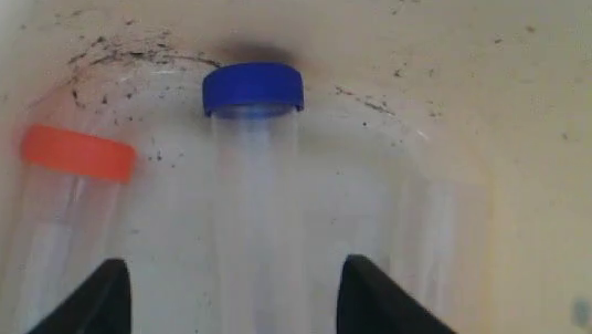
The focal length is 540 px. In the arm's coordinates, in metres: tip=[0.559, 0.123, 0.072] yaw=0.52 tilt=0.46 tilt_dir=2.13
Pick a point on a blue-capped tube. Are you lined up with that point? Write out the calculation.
Blue-capped tube: at (255, 197)
Spot straight below the gripper: (235, 264)
Offset right in the picture ≈ 0.006 m
Offset up in the picture ≈ 0.023 m
Picture right, in the arm's axes = (cos(yaw), sin(yaw)) = (cos(0.52), sin(0.52)) = (0.868, 0.497)
Picture up, in the arm's axes = (-sin(yaw), cos(yaw)) = (-0.497, 0.868)
Move = offset right · picture right + offset up · picture up = 0.006 · (0.868, 0.497) + 0.023 · (-0.497, 0.868) = (-0.006, 0.023) m
Target = tip + move = (0.559, 0.123) + (-0.006, 0.023) = (0.553, 0.146) m
Distance to move = √((-0.006)² + 0.023²) = 0.024 m
Lined up (within 0.02 m)? 0.024 ≥ 0.02, so no
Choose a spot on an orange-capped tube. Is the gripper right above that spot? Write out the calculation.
Orange-capped tube: at (67, 197)
Spot straight below the gripper: (235, 264)
Offset right in the picture ≈ -0.058 m
Offset up in the picture ≈ 0.022 m
Picture right, in the arm's axes = (cos(yaw), sin(yaw)) = (cos(0.52), sin(0.52)) = (0.868, 0.497)
Picture up, in the arm's axes = (-sin(yaw), cos(yaw)) = (-0.497, 0.868)
Move = offset right · picture right + offset up · picture up = -0.058 · (0.868, 0.497) + 0.022 · (-0.497, 0.868) = (-0.061, -0.010) m
Target = tip + move = (0.559, 0.123) + (-0.061, -0.010) = (0.498, 0.113) m
Distance to move = √((-0.061)² + (-0.010)²) = 0.062 m
Lined up (within 0.02 m)? 0.062 ≥ 0.02, so no
